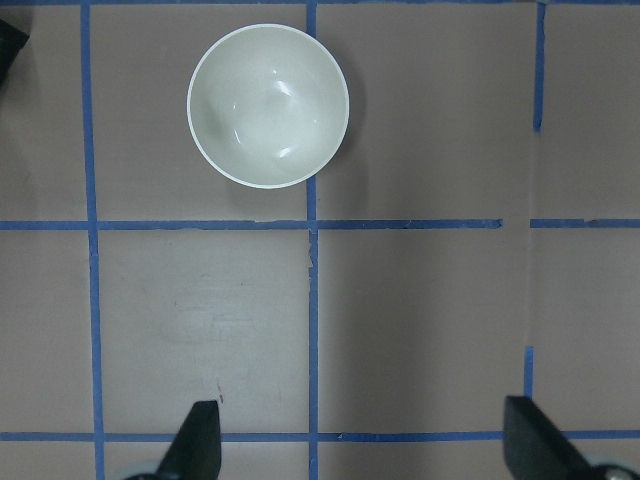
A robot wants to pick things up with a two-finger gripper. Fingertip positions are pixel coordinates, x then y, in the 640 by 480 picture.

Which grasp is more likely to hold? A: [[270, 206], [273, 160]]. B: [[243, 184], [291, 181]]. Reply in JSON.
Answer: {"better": "A", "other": "too_narrow"}

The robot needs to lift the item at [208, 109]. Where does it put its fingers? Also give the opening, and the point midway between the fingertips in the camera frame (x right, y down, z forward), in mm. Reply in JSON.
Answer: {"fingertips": [[238, 20], [244, 103]], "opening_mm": 80, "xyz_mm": [-80, -178, 458]}

